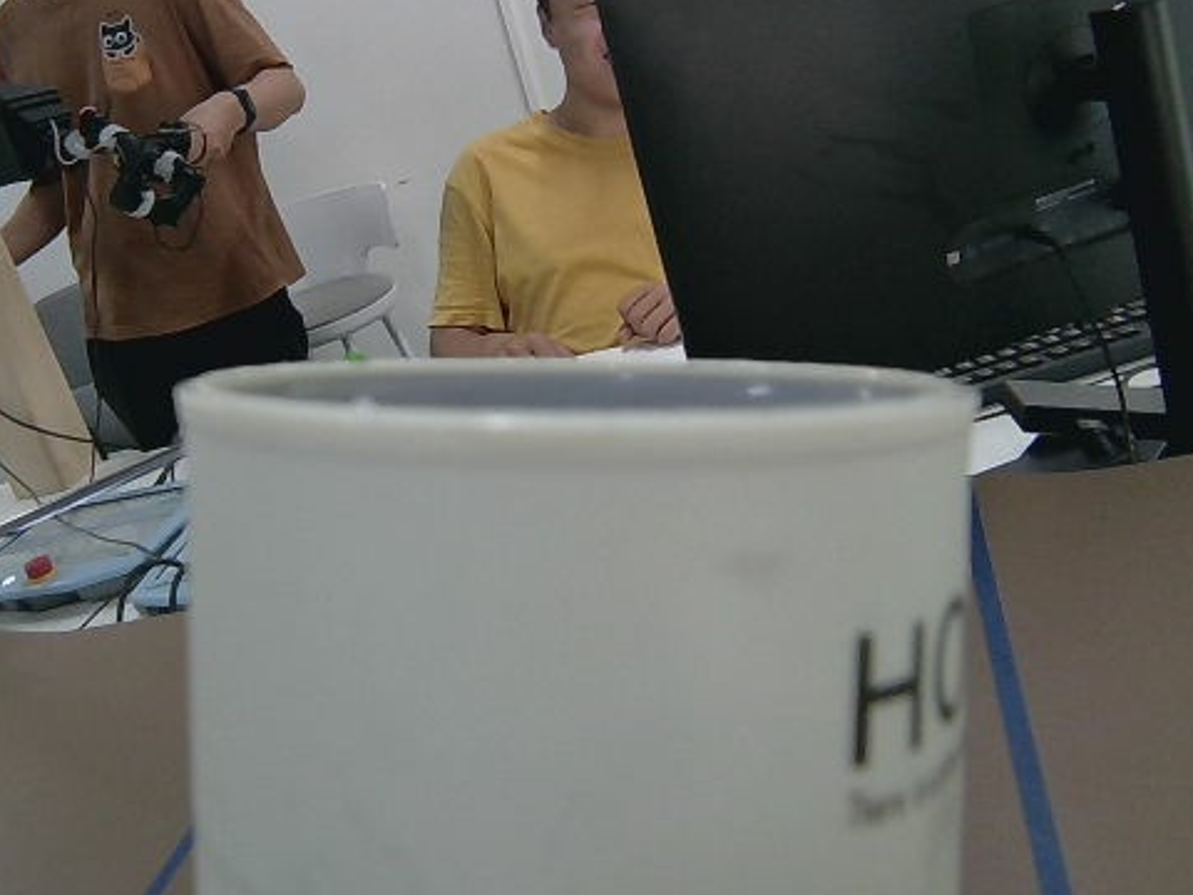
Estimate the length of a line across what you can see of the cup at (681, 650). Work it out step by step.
Actual size ≈ 9.4 cm
Edges: (192, 650), (960, 650)
Apparent size = 960 - 192 = 768 px
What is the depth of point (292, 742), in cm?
11.4
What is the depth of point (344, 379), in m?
0.217
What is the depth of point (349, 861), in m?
0.112
